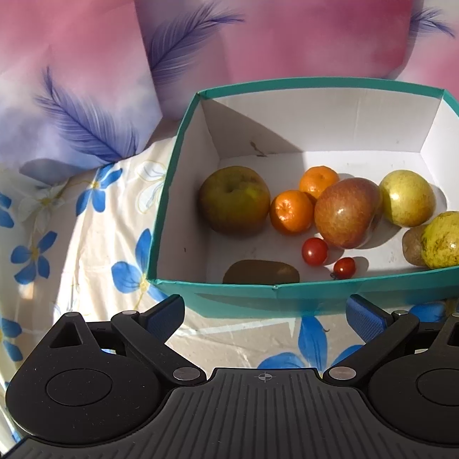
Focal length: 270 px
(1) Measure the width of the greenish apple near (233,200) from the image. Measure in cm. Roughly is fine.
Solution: 7 cm
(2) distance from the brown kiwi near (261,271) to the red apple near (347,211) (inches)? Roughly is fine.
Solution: 3 in
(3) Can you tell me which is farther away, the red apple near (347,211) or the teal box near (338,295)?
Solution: the red apple
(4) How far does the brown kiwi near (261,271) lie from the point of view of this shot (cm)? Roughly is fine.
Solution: 22 cm
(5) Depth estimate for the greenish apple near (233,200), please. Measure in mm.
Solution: 229 mm
